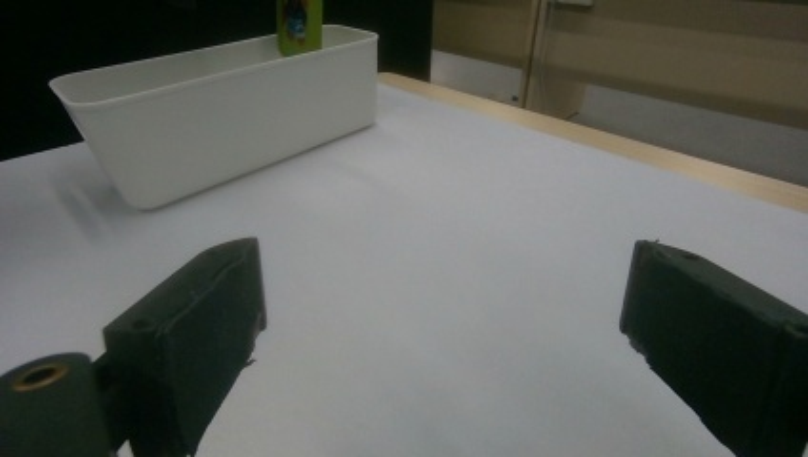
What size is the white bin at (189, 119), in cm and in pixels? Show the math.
Actual span: about 25.7 cm
Edges: (89, 145), (375, 90)
Apparent span = sqrt((375 - 89)^2 + (145 - 90)^2) = 291 px
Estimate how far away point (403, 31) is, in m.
1.355
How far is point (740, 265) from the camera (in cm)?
27.5
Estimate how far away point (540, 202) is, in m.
0.343
